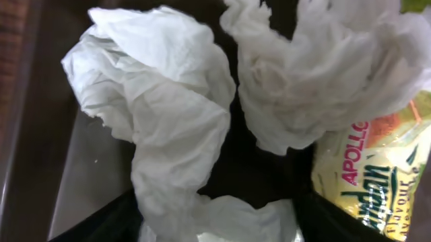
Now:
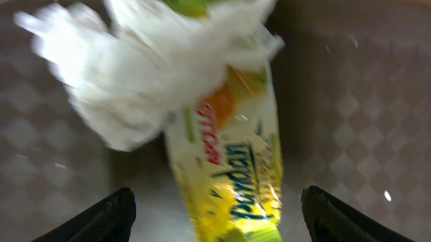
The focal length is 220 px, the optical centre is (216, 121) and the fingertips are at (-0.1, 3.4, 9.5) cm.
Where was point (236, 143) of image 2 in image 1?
[380, 166]
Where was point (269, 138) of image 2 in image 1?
[418, 168]
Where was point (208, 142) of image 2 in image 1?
[350, 159]
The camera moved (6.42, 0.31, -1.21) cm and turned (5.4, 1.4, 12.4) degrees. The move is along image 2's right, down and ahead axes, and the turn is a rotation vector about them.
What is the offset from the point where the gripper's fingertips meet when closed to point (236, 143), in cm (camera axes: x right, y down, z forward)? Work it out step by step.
Same point in image 1: (380, 166)
Lens distortion: small
Corrected for the turn = (380, 166) rotated by (-5.4, -1.4, -12.4) degrees = (382, 151)
Disparity in x = 382 - 236 = 146 px
Pixels from centre = 382 - 216 = 166 px
Depth = (focal length × move right - pixels from centre × move ahead) / disparity = (220 × 6.42 - 166 × (-1.21)) / 146 = (1412.4 - (-200.86)) / 146 = 1613.26 / 146 = 11.0 cm
Right of the camera = (x - centre x) × depth / focal length = (236 - 216) × 11.0 / 220 = 1.0 cm
Down from the camera = (y - centre y) × depth / focal length = (143 - 121) × 11.0 / 220 = 1.1 cm
Offset = (right, down, depth) - fingertips = (1.0, 1.1, 11.0) - (-0.1, 3.4, 9.5) = (1.1, -2.3, 1.5) cm
Between the fingers? no
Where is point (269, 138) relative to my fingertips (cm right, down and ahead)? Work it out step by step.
Same point in image 1: (418, 168)
Lens distortion: small
Corrected for the turn = (418, 168) rotated by (-5.4, -1.4, -12.4) degrees = (419, 145)
Disparity in x = 419 - 269 = 150 px
Pixels from centre = 419 - 216 = 203 px
Depth = (focal length × move right - pixels from centre × move ahead) / disparity = (220 × 6.42 - 203 × (-1.21)) / 150 = (1412.4 - (-245.63)) / 150 = 1658.03 / 150 = 11.1 cm
Right of the camera = (x - centre x) × depth / focal length = (269 - 216) × 11.1 / 220 = 2.7 cm
Down from the camera = (y - centre y) × depth / focal length = (138 - 121) × 11.1 / 220 = 0.9 cm
Offset = (right, down, depth) - fingertips = (2.7, 0.9, 11.1) - (-0.1, 3.4, 9.5) = (2.8, -2.5, 1.6) cm
Between the fingers? no
